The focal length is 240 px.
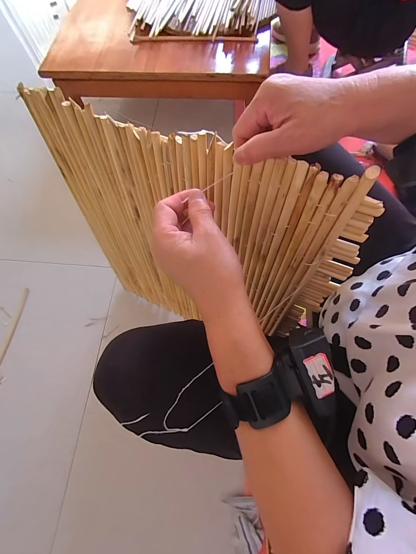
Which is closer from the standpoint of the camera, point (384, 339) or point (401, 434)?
point (401, 434)

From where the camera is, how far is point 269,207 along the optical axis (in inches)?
10.47

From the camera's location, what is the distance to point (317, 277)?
1.085 ft

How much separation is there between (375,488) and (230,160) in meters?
0.307

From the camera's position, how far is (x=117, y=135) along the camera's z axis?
297mm

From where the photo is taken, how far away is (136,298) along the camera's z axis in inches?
28.90

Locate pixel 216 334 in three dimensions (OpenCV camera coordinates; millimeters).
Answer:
(7, 47, 201)

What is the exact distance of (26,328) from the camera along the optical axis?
0.737m

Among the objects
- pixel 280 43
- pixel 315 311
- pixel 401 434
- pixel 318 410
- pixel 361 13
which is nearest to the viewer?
pixel 401 434

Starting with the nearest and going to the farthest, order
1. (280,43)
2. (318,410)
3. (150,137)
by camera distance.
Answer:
(318,410), (150,137), (280,43)

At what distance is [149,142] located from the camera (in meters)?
0.284

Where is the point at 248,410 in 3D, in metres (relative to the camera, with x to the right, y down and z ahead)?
(0.031, 0.103, 0.190)

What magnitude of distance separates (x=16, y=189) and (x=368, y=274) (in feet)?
3.809

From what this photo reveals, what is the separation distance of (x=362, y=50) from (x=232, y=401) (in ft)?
3.943

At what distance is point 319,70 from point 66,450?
5.287 ft

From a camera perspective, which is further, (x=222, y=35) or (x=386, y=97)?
(x=222, y=35)

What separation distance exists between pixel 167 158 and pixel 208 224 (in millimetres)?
130

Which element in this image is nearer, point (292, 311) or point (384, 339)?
point (384, 339)

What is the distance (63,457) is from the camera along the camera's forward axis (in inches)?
24.15

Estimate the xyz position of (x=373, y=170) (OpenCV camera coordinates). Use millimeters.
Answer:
(132, -85, 195)

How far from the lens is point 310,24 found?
2.506ft

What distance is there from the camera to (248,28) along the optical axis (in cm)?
75.3

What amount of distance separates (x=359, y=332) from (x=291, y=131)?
0.665 feet
